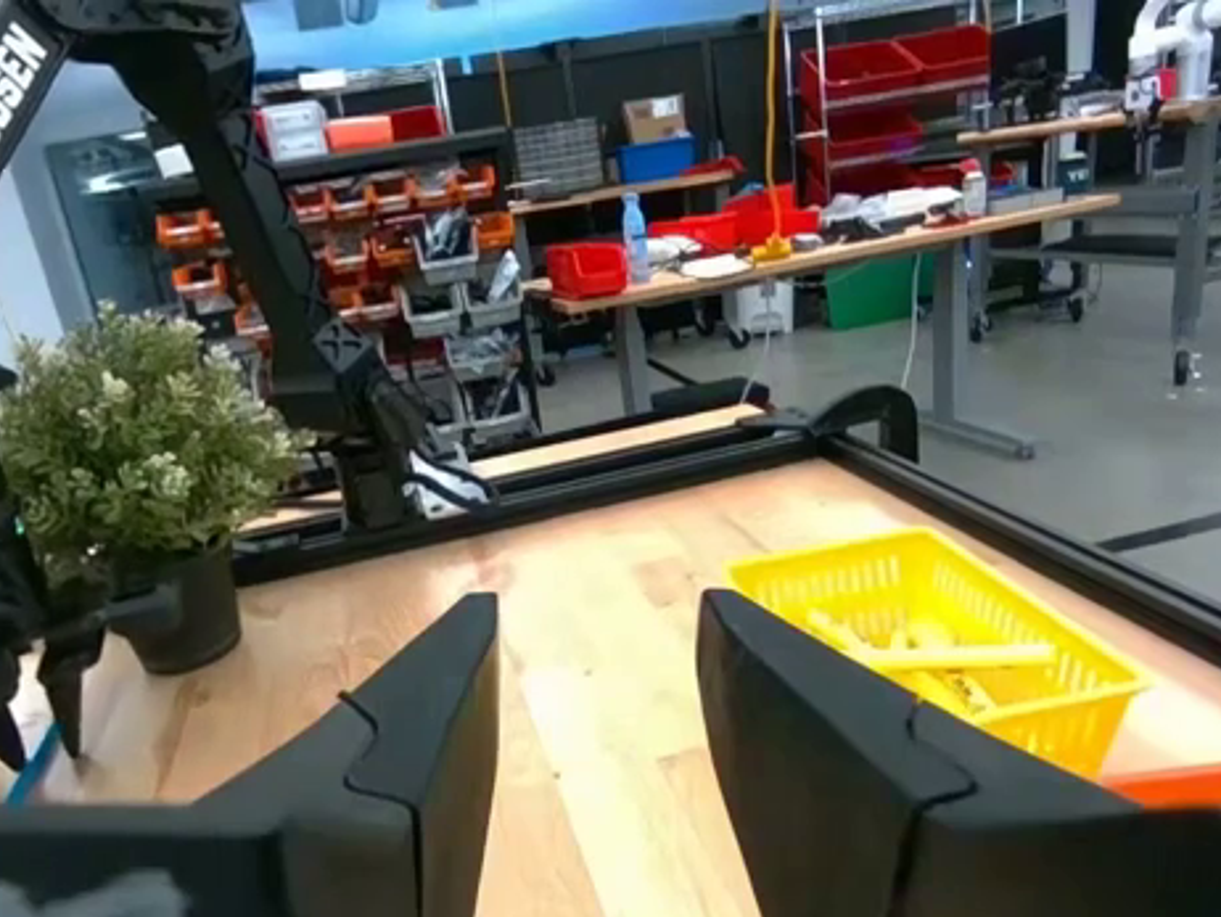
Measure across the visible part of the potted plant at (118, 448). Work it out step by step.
Real size ~ 16.0 cm
Endpoints: (17, 355), (229, 550)
Apparent size = sqrt((229 - 17)**2 + (550 - 355)**2) = 288 px
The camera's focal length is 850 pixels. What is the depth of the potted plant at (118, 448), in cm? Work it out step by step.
Depth = focal length * real size / apparent size = 850 * 16.0 / 288 = 47.2 cm
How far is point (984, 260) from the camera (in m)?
3.873
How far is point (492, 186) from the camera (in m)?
2.281
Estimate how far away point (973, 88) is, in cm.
442.1
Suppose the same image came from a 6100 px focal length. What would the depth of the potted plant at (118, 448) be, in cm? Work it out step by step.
Depth = focal length * real size / apparent size = 6100 * 16.0 / 288 = 338.9 cm
